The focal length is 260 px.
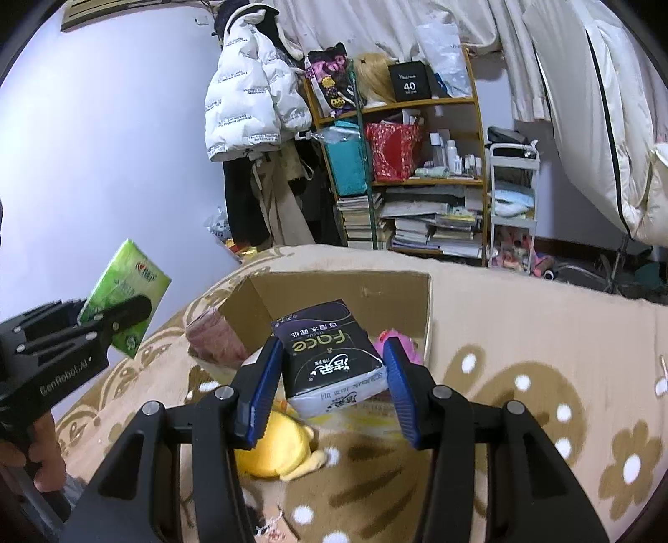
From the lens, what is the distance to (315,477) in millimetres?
207

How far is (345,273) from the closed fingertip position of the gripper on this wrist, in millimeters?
168

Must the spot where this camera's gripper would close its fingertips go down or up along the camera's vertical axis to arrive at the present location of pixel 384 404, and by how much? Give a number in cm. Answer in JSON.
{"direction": "down", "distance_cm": 5.3}

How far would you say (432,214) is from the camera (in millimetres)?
1026

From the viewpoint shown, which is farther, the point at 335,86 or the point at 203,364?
the point at 335,86

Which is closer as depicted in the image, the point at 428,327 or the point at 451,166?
the point at 428,327

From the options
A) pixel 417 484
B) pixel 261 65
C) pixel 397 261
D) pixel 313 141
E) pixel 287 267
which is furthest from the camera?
pixel 313 141

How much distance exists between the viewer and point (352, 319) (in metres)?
0.14

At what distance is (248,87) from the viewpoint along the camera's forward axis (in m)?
0.74

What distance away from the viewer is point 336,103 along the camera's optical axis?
2.971ft

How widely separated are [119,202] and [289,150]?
86.6 cm

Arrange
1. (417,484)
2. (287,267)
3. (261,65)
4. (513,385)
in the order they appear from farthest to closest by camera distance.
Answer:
(261,65)
(287,267)
(513,385)
(417,484)

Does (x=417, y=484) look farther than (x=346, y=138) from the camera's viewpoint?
No

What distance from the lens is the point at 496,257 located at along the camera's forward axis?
3.121 feet

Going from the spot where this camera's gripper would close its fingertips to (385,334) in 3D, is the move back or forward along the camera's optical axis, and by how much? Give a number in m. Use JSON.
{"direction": "forward", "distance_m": 0.144}

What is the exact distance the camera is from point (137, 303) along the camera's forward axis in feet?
0.47

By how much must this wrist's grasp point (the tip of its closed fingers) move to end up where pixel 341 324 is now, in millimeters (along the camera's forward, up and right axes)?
(7, 11, 3)

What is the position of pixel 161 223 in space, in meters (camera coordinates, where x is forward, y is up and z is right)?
(1.043, 0.263, -0.843)

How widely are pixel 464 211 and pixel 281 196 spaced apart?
0.84 m

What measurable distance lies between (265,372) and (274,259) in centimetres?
58.1

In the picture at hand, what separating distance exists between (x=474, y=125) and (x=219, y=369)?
1.24 meters

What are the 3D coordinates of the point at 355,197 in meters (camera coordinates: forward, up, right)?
(1.099, 0.352, 0.101)

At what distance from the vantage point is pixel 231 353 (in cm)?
26.6

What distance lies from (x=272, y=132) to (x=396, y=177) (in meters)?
0.53

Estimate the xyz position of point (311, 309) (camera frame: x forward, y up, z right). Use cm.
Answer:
(15.2, -1.9, -1.3)

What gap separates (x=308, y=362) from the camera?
0.373ft

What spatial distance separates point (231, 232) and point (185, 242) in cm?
25.6
